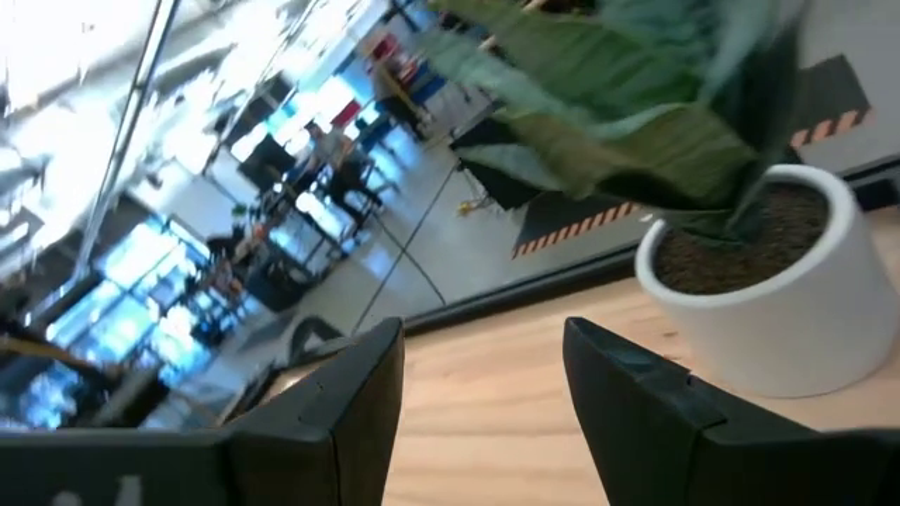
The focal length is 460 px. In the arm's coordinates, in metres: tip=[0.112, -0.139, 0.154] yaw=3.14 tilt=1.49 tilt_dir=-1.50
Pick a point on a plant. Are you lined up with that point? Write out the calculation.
Plant: pixel (644, 90)
Going straight down, the gripper lands: below the image
Error right in the image ≈ 0.077 m
Error up in the image ≈ 0.088 m
Image right, in the arm's axes = (cos(yaw), sin(yaw)) = (cos(3.14), sin(3.14)) = (-1.000, 0.002)
Image up, in the arm's axes = (-sin(yaw), cos(yaw)) = (-0.002, -1.000)
Move = error right * image right + error up * image up = 0.077 * (-1.000, 0.002) + 0.088 * (-0.002, -1.000) = (-0.077, -0.088) m
Goal = tip + move = (0.112, -0.139) + (-0.077, -0.088) = (0.035, -0.227) m
Distance to move = sqrt((-0.077)^2 + (-0.088)^2) = 0.117 m
Lined up (within 0.02 m)? 0.117 >= 0.02, so no
